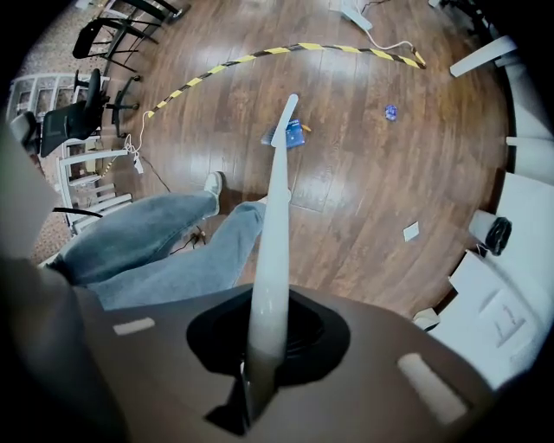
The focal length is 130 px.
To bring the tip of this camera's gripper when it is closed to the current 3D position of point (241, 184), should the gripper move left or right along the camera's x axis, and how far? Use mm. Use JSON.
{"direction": "left", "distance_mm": 169}

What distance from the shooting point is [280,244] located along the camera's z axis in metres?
0.10

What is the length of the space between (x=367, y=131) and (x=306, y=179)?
0.36m

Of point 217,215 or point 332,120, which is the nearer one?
point 332,120

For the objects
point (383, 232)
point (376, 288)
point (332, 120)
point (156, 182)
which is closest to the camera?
point (332, 120)

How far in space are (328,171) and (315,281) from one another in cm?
68.2

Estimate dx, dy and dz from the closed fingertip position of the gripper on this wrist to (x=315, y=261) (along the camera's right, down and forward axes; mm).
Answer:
(258, 210, 636)

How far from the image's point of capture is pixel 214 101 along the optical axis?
54.0cm

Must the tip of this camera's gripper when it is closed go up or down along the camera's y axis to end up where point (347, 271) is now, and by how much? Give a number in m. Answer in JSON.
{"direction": "down", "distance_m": 0.276}

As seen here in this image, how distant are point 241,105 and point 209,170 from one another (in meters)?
0.39

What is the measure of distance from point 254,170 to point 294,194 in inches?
9.26

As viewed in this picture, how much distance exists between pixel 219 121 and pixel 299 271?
1002mm

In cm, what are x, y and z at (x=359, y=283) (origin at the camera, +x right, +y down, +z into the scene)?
(57.1, 43.4, 72.3)

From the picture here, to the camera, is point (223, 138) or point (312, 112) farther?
point (223, 138)

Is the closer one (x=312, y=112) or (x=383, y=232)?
(x=312, y=112)

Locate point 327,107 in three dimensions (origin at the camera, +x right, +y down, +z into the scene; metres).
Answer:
(0.237, -0.486, 0.448)

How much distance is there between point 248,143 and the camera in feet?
1.94

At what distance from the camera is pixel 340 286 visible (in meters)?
0.77

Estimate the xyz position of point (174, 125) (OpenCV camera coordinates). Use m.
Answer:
(-0.667, -0.626, 0.638)

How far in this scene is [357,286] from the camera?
0.74 metres

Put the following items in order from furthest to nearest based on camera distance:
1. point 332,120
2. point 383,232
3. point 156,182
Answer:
point 156,182 > point 383,232 > point 332,120

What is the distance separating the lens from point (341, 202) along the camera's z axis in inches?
23.16

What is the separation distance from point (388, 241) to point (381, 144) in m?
0.51

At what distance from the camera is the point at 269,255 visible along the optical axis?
95mm

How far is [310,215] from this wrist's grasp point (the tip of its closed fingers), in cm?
58.1

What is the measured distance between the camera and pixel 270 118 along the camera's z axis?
52.4 centimetres

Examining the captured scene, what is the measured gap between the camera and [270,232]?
4.10 inches
